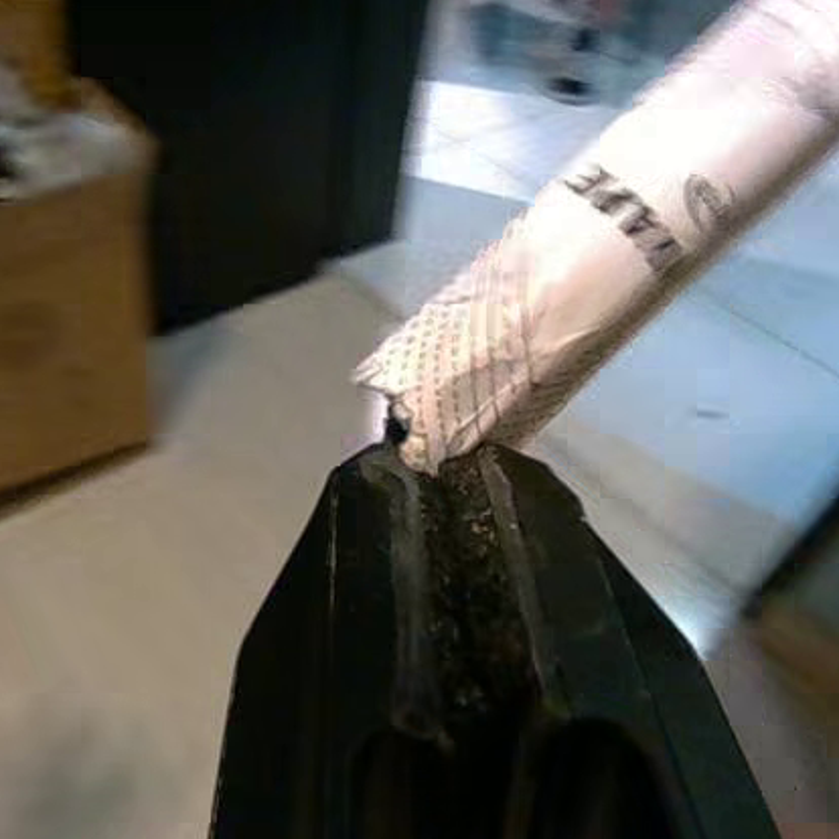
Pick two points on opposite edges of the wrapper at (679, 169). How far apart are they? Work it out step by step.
Real size ≈ 2.2 cm
Endpoints: (625, 110), (740, 236)
Size in pixels = √((740 − 625)² + (236 − 110)²) = 171 px
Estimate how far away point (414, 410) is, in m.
0.094
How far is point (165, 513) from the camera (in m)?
0.927
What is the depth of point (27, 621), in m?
0.831
